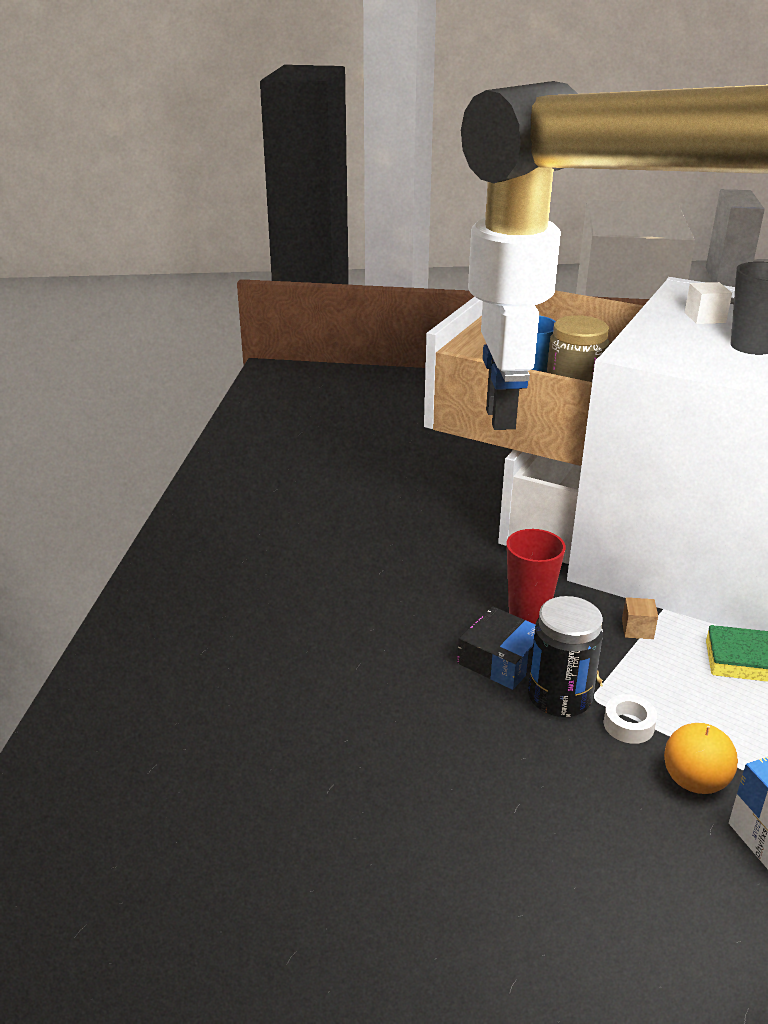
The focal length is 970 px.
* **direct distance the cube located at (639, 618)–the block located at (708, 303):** 38 cm
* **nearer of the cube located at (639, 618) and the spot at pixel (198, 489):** the cube located at (639, 618)
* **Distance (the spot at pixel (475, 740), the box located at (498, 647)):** 11 cm
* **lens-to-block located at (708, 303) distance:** 114 cm
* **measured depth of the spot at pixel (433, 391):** 120 cm
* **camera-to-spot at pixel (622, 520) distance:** 114 cm
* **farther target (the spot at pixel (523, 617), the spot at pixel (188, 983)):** the spot at pixel (523, 617)
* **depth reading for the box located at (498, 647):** 106 cm
